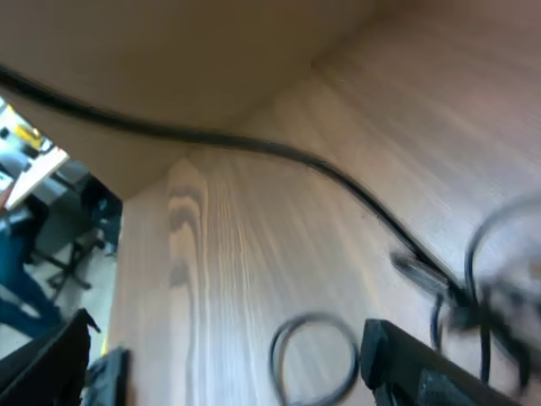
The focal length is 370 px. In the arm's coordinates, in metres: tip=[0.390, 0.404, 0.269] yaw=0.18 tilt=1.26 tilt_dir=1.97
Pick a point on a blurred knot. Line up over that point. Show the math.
Blurred knot: pixel (522, 287)
Spot straight below the gripper: below the picture
Gap right in the picture ≈ 0.103 m
Gap up in the picture ≈ 0.118 m
Picture right, in the arm's axes = (cos(yaw), sin(yaw)) = (cos(0.18), sin(0.18)) = (0.984, 0.179)
Picture up, in the arm's axes = (-sin(yaw), cos(yaw)) = (-0.179, 0.984)
Move = gap right × picture right + gap up × picture up = 0.103 × (0.984, 0.179) + 0.118 × (-0.179, 0.984) = (0.080, 0.135) m
Goal = tip + move = (0.390, 0.404) + (0.080, 0.135) = (0.470, 0.539) m
Length of the move = √(0.080² + 0.135²) = 0.157 m
Lined up already (within 0.02 m)? 0.157 ≥ 0.02, so no
